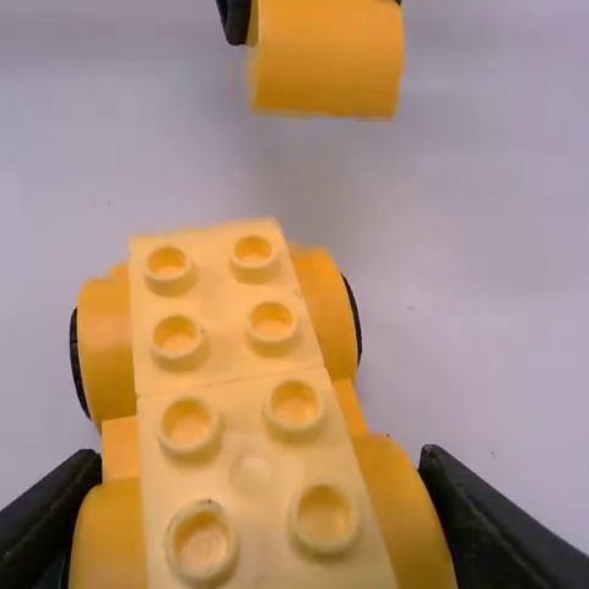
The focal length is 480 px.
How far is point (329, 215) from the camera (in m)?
0.172
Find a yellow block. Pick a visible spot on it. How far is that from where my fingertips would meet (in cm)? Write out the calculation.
Where the fingertips would meet: at (258, 476), depth ≈ 9.5 cm
Yellow block: at (220, 312), depth ≈ 9.0 cm
Ahead = object depth - fingertip depth = 9.0 - 9.5 = -0.5 cm
Right of the fingertips ≈ -0.7 cm
Down from the fingertips ≈ -3.3 cm
Straight-line distance = sqrt(ahead^2 + right^2 + down^2) = sqrt((-0.5)^2 + (-0.7)^2 + (-3.3)^2) = 3.4 cm
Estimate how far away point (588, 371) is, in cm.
12.8
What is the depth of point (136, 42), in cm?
27.6
